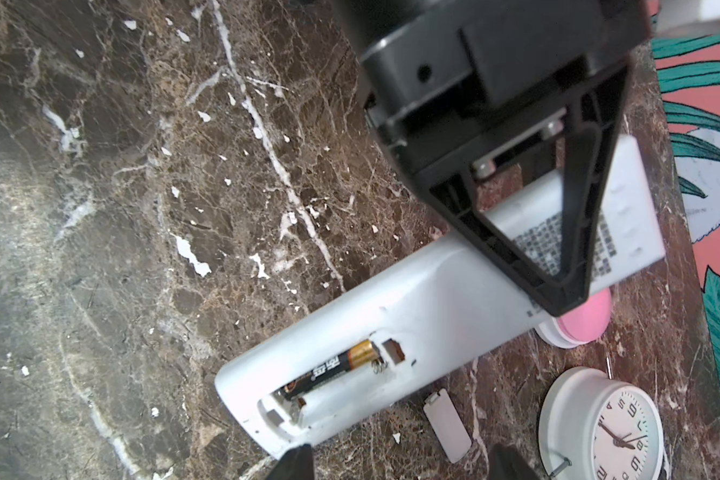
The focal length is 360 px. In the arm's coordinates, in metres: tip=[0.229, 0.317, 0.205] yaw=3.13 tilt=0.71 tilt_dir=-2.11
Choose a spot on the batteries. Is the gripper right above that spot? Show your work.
Batteries: at (327, 374)
Spot straight below the gripper: (335, 411)
Error right in the picture ≈ -0.005 m
Error up in the picture ≈ 0.015 m
Picture right, in the arm's axes = (cos(yaw), sin(yaw)) = (cos(3.13), sin(3.13)) = (-1.000, 0.012)
Picture up, in the arm's axes = (-sin(yaw), cos(yaw)) = (-0.012, -1.000)
Move = error right × picture right + error up × picture up = -0.005 × (-1.000, 0.012) + 0.015 × (-0.012, -1.000) = (0.005, -0.015) m
Target = tip + move = (0.229, 0.317) + (0.005, -0.015) = (0.234, 0.302) m
Distance to move = √(0.005² + (-0.015)²) = 0.016 m
Lined up (within 0.02 m)? 0.016 < 0.02, so yes
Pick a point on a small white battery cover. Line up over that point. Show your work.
Small white battery cover: at (447, 430)
Spot straight below the gripper: (335, 411)
Error right in the picture ≈ 0.128 m
Error up in the picture ≈ -0.056 m
Picture right, in the arm's axes = (cos(yaw), sin(yaw)) = (cos(3.13), sin(3.13)) = (-1.000, 0.012)
Picture up, in the arm's axes = (-sin(yaw), cos(yaw)) = (-0.012, -1.000)
Move = error right × picture right + error up × picture up = 0.128 × (-1.000, 0.012) + (-0.056) × (-0.012, -1.000) = (-0.127, 0.058) m
Target = tip + move = (0.229, 0.317) + (-0.127, 0.058) = (0.102, 0.375) m
Distance to move = √((-0.127)² + 0.058²) = 0.140 m
Lined up to begin with (within 0.02 m)? 0.140 ≥ 0.02, so no
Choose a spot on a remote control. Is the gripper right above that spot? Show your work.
Remote control: at (444, 312)
Spot straight below the gripper: (335, 411)
Error right in the picture ≈ 0.035 m
Error up in the picture ≈ 0.037 m
Picture right, in the arm's axes = (cos(yaw), sin(yaw)) = (cos(3.13), sin(3.13)) = (-1.000, 0.012)
Picture up, in the arm's axes = (-sin(yaw), cos(yaw)) = (-0.012, -1.000)
Move = error right × picture right + error up × picture up = 0.035 × (-1.000, 0.012) + 0.037 × (-0.012, -1.000) = (-0.035, -0.037) m
Target = tip + move = (0.229, 0.317) + (-0.035, -0.037) = (0.194, 0.280) m
Distance to move = √((-0.035)² + (-0.037)²) = 0.051 m
Lined up (within 0.02 m)? 0.051 ≥ 0.02, so no
